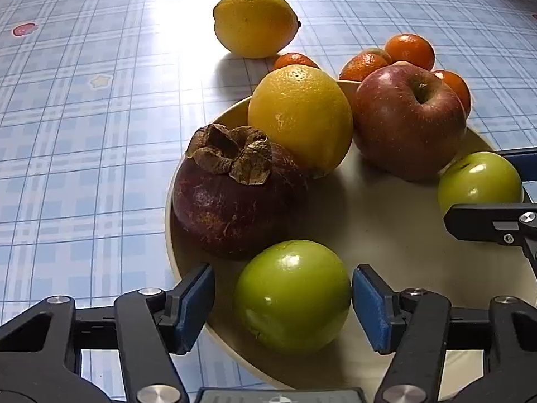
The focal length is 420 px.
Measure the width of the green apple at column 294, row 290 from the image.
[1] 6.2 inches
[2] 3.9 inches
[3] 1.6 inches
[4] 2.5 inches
3
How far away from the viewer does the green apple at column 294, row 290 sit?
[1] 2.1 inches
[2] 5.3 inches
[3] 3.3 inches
2
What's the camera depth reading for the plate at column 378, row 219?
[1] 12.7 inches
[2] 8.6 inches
2
